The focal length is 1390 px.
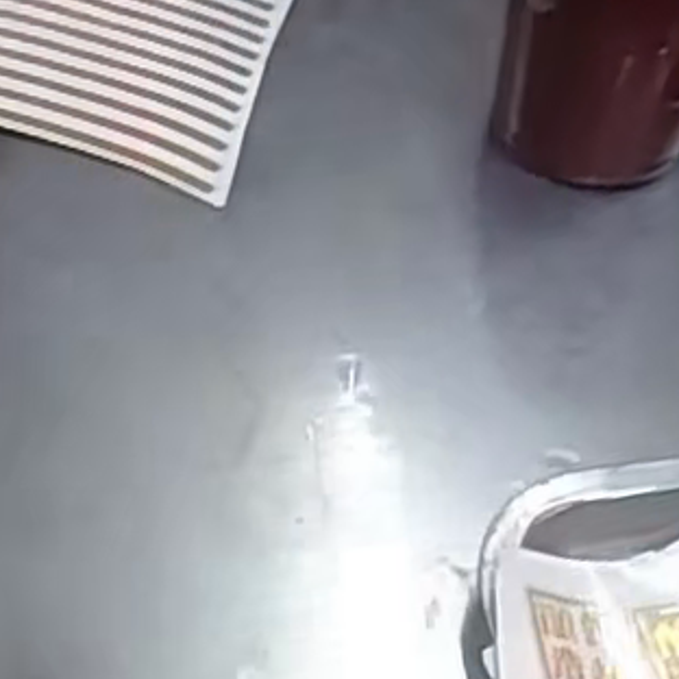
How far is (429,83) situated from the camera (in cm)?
57.0

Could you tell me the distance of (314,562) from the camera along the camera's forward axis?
16.01 inches

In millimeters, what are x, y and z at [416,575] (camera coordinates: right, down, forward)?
(22, 69, 407)

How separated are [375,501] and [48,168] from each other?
0.194 meters

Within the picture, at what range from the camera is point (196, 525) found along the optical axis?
1.348 ft

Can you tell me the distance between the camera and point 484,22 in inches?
24.14

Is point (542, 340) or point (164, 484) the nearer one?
point (164, 484)

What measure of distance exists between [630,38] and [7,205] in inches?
9.49

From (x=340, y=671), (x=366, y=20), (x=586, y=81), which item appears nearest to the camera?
(x=340, y=671)

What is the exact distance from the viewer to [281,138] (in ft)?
1.768

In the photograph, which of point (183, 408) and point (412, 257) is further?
point (412, 257)

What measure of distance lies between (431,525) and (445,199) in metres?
0.144

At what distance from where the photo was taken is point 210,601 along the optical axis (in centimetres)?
39.1

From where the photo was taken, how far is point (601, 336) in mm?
485

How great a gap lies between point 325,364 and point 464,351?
48mm

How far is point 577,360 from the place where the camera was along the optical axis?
476mm

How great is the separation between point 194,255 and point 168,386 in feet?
0.187

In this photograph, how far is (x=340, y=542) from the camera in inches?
16.24

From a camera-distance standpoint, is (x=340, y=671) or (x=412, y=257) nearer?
(x=340, y=671)

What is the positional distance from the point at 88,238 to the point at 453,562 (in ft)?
0.587

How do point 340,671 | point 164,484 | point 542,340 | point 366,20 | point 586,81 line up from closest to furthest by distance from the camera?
1. point 340,671
2. point 164,484
3. point 542,340
4. point 586,81
5. point 366,20

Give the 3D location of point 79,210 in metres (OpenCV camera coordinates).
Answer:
(-0.096, -0.048, 0.505)

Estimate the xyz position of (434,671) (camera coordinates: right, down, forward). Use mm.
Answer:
(26, 93, 393)
